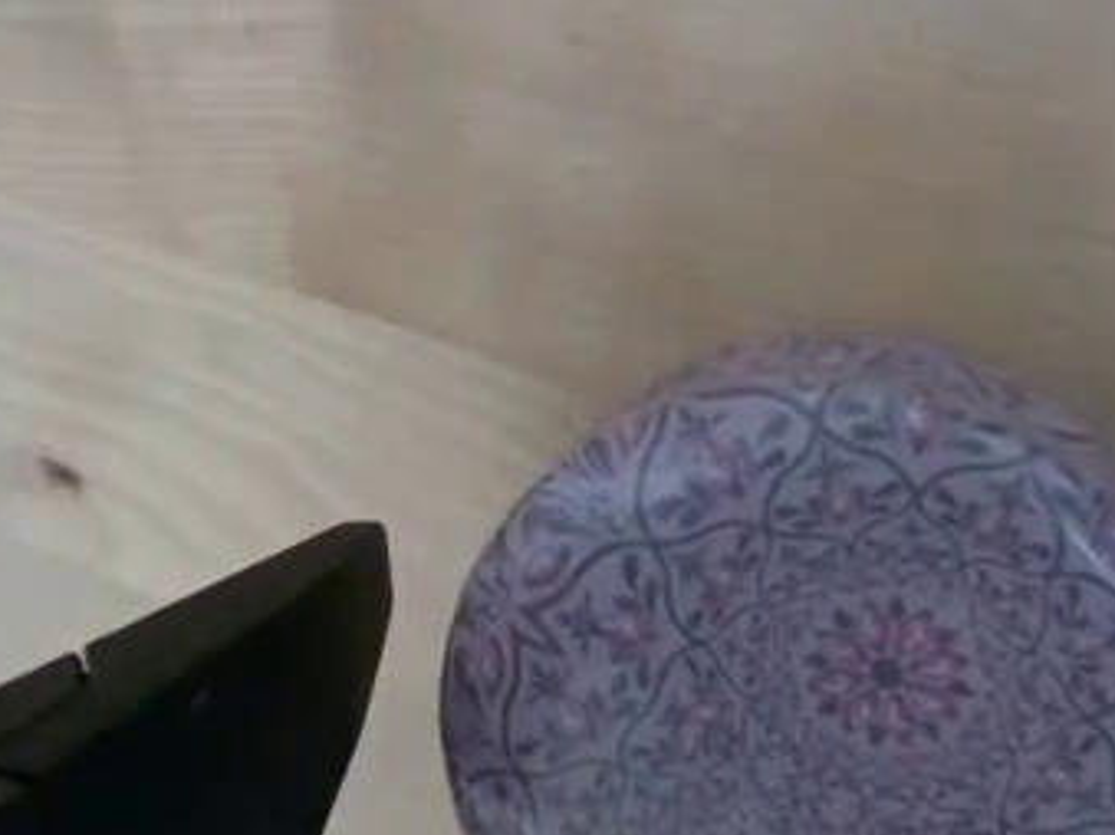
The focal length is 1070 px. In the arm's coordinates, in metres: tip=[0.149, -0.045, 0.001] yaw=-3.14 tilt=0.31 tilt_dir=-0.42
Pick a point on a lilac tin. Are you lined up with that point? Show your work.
Lilac tin: at (846, 652)
Where the gripper would land: (772, 562)
Offset right in the image ≈ 0.011 m
Offset up in the image ≈ 0.006 m (measured in the arm's xy plane; from this camera angle, the point appears below the landing spot)
Image right, in the arm's axes = (cos(yaw), sin(yaw)) = (cos(-3.14), sin(-3.14)) = (-1.000, -0.002)
Image up, in the arm's axes = (-sin(yaw), cos(yaw)) = (0.002, -1.000)
Move = offset right × image right + offset up × image up = 0.011 × (-1.000, -0.002) + 0.006 × (0.002, -1.000) = (-0.011, -0.006) m
Goal = tip + move = (0.149, -0.045) + (-0.011, -0.006) = (0.138, -0.051) m
Distance to move = √((-0.011)² + (-0.006)²) = 0.013 m
Lined up (within 0.02 m)? 0.013 < 0.02, so yes
